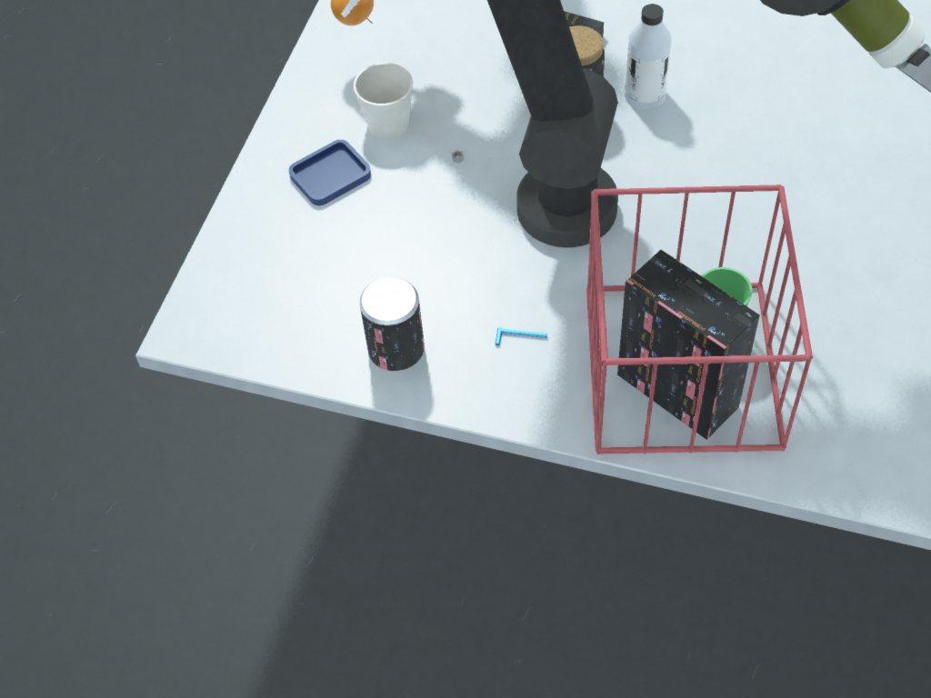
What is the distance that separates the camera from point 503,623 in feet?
7.63

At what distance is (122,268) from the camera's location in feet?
9.20

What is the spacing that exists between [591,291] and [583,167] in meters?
0.16

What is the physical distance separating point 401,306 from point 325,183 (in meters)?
0.34

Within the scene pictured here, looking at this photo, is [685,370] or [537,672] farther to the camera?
[537,672]

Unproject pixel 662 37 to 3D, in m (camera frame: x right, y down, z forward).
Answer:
(0.274, -0.433, 1.912)

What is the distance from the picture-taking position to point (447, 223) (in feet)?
6.24

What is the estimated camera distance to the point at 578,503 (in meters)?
2.45

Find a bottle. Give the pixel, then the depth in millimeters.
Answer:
(647, 60), 1930 millimeters

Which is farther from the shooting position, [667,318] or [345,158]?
[345,158]

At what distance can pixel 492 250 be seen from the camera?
1.87m

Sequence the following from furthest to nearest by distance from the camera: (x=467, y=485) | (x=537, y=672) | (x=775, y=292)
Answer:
(x=467, y=485), (x=537, y=672), (x=775, y=292)

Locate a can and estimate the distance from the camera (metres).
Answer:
(392, 324), 1.677 metres

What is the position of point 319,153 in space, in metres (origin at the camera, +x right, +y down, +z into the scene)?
(-0.209, -0.281, 1.972)

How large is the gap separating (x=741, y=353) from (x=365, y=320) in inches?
18.02

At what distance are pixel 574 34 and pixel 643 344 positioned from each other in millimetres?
517

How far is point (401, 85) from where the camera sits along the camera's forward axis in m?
1.99

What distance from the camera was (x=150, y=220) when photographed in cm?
287.4

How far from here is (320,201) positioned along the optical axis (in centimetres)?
192.4
